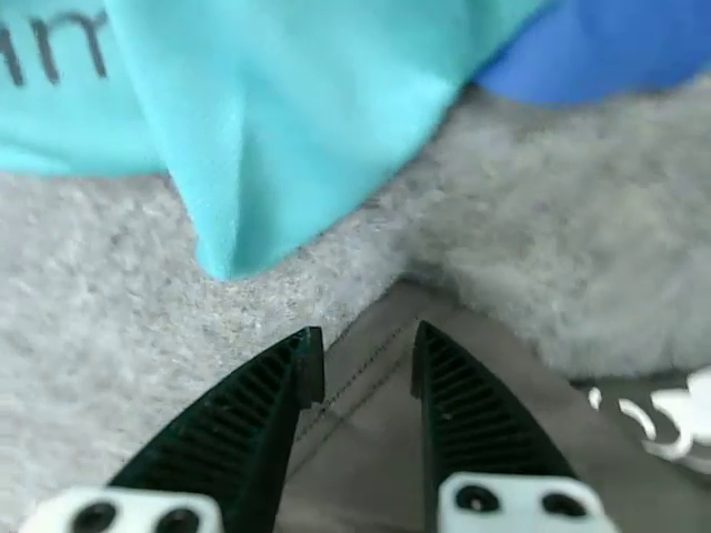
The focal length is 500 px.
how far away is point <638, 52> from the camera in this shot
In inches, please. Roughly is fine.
5 in
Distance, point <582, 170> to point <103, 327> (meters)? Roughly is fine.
0.16 m
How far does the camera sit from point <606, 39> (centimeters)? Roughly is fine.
12 cm
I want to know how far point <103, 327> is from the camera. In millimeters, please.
174 mm
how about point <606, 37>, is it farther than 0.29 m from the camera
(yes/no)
no
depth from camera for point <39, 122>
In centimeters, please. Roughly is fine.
14 cm
